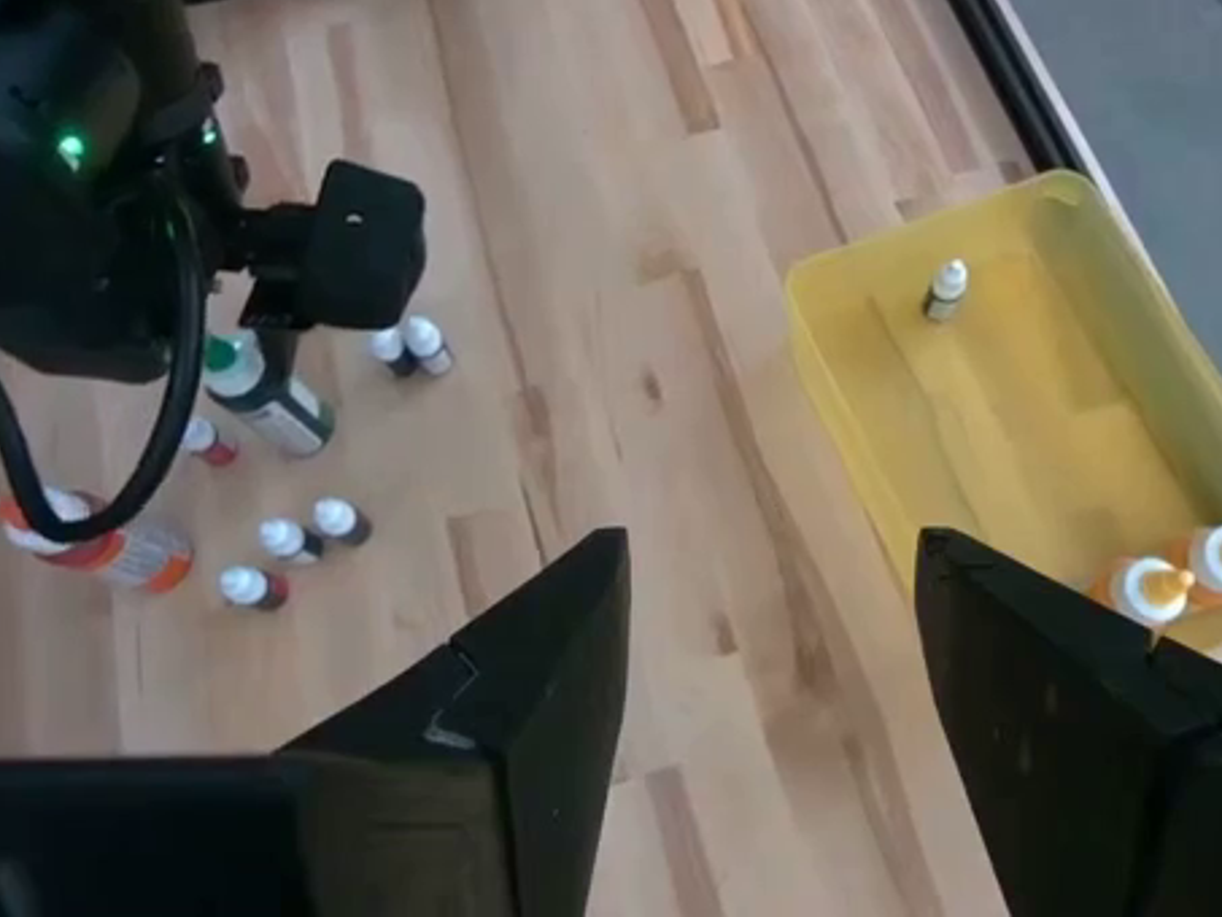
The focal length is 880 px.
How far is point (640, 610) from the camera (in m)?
0.462
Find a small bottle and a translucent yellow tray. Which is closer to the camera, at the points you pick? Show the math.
Small bottle: at (289, 416), depth ~ 44.9 cm
Translucent yellow tray: at (1039, 422), depth ~ 50.2 cm
Comparison: 44.9 < 50.2
Closer to the camera: small bottle
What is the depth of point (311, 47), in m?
0.593
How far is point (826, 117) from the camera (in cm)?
57.7
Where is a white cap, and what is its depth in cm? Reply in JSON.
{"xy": [241, 581], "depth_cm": 42.5}
